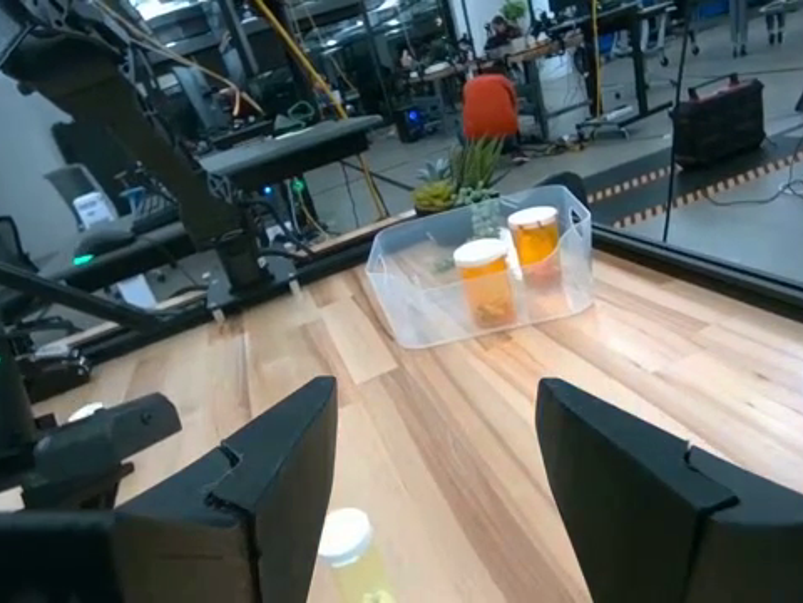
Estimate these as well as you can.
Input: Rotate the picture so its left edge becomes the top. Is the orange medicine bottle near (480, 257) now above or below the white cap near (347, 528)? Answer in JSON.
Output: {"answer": "below"}
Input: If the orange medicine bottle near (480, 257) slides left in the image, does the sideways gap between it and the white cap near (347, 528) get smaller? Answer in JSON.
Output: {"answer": "yes"}
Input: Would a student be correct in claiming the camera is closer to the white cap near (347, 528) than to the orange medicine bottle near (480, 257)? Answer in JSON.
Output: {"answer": "yes"}
